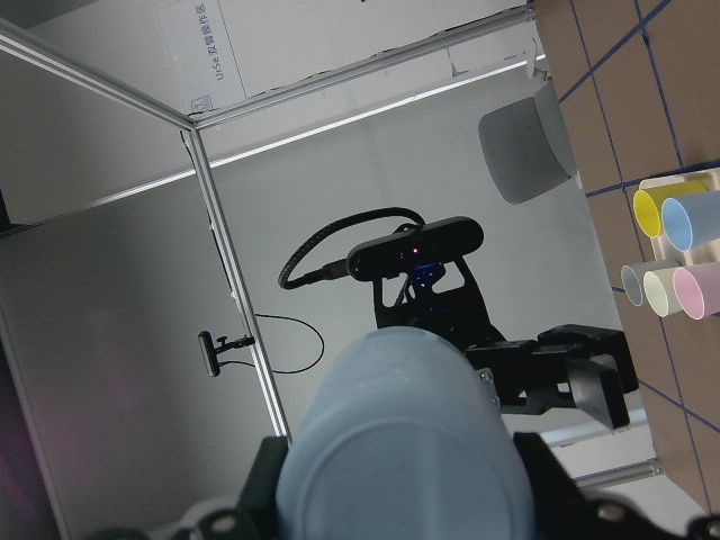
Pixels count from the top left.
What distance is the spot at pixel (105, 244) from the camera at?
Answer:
261.5 centimetres
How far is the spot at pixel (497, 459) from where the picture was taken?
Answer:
12.3 centimetres
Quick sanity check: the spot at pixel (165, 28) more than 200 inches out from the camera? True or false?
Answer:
False
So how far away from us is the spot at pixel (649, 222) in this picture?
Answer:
81.0 centimetres
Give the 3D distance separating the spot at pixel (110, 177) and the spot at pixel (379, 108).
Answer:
136.7 centimetres
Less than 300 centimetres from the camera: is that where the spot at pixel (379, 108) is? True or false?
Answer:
True
